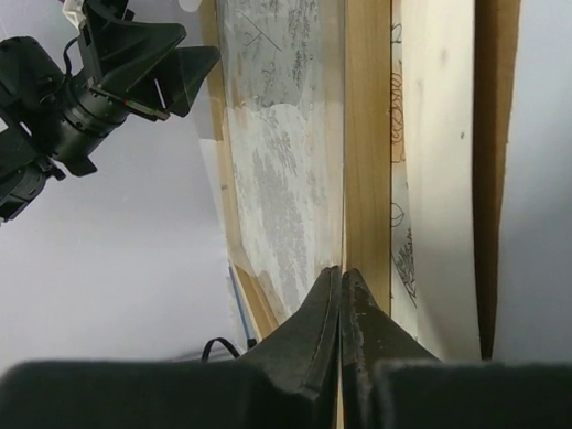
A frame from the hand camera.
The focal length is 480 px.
Could you estimate how far the spot at (269, 140) is from the camera, in centimetres? No need to be exact. Answer in JSON. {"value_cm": 31}
The spot at (269, 140) is how far from the spot at (301, 127), in centimetres? No need to be exact. Answer in JSON. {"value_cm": 8}
How far into the scene is the spot at (517, 96), counting from the camera, in centimetres? No need to be exact. Answer in JSON. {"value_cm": 8}
quick q: the spot at (301, 127) farther from cam than the spot at (476, 244)? Answer in JSON. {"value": true}
How far back from the lens is the spot at (346, 288), in centimetres? No need to be exact. Answer in JSON. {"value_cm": 12}
Please report the distance between the lens and the spot at (494, 309). In centimetres, please. No need to be exact. Answer in JSON. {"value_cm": 10}
